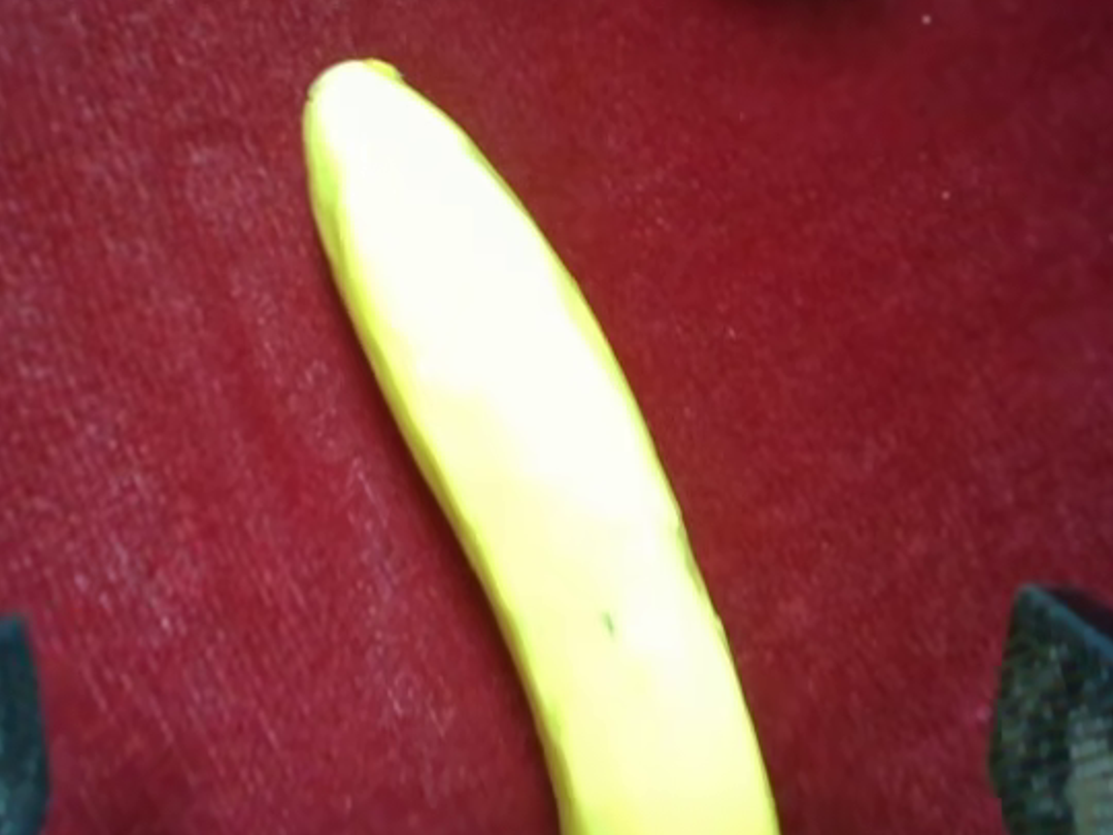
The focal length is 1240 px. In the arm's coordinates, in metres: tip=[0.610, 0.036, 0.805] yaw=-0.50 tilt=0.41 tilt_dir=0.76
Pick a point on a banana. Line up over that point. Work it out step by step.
Banana: at (516, 473)
Spot straight below the gripper: (430, 562)
Error right in the picture ≈ 0.009 m
Error up in the picture ≈ 0.017 m
Picture right, in the arm's axes = (cos(yaw), sin(yaw)) = (cos(-0.50), sin(-0.50)) = (0.878, -0.479)
Picture up, in the arm's axes = (-sin(yaw), cos(yaw)) = (0.479, 0.878)
Move = error right · picture right + error up · picture up = 0.009 · (0.878, -0.479) + 0.017 · (0.479, 0.878) = (0.016, 0.011) m
Target = tip + move = (0.610, 0.036) + (0.016, 0.011) = (0.626, 0.047) m
Length of the move = √(0.016² + 0.011²) = 0.019 m
Lined up already (within 0.02 m)? 0.019 < 0.02, so yes
